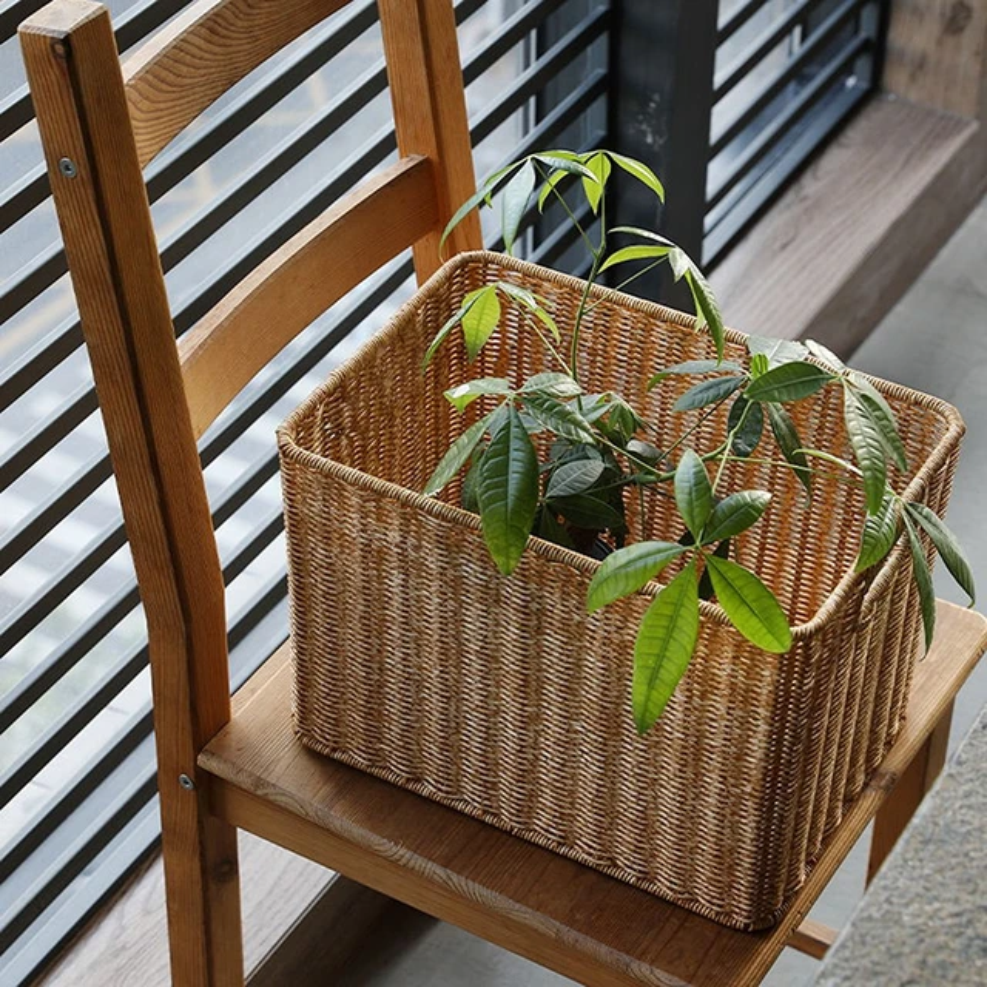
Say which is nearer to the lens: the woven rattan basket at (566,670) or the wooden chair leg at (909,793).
the woven rattan basket
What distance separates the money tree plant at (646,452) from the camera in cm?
about 158 cm
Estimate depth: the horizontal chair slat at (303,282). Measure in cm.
about 169 cm
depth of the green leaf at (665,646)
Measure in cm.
about 141 cm
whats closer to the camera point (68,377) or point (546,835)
point (546,835)
